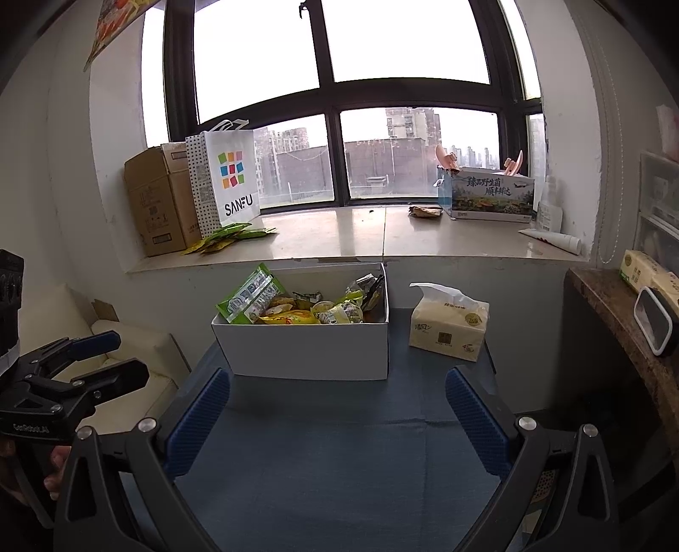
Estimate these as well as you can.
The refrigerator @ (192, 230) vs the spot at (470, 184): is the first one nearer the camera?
This image doesn't seem to have a refrigerator in it.

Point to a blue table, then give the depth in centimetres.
(340, 459), 29.8 cm

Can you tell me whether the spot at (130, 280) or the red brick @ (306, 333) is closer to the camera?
I can't spot any red brick.

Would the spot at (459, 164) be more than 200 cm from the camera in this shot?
No

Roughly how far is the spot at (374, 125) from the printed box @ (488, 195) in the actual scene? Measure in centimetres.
52.4 cm

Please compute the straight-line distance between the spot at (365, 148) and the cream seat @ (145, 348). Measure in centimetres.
115.2 cm

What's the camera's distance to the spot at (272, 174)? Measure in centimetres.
105.9 cm

